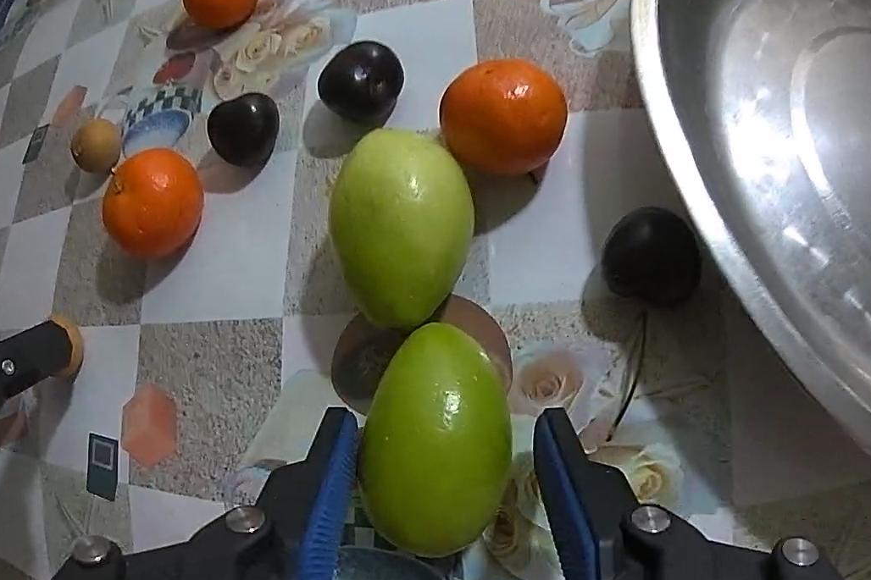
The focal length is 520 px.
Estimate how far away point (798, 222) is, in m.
0.131
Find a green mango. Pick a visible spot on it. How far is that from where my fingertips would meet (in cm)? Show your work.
Where the fingertips would meet: at (444, 432), depth ≈ 12.9 cm
Green mango: at (435, 450), depth ≈ 10.8 cm
Ahead = object depth - fingertip depth = 10.8 - 12.9 = -2.1 cm
Right of the fingertips ≈ -0.2 cm
Down from the fingertips ≈ -0.2 cm
Total distance = √(ahead² + right² + down²) = √((-2.1)² + (-0.2)² + (-0.2)²) = 2.1 cm
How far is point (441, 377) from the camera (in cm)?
11.4
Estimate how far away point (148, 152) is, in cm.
16.0
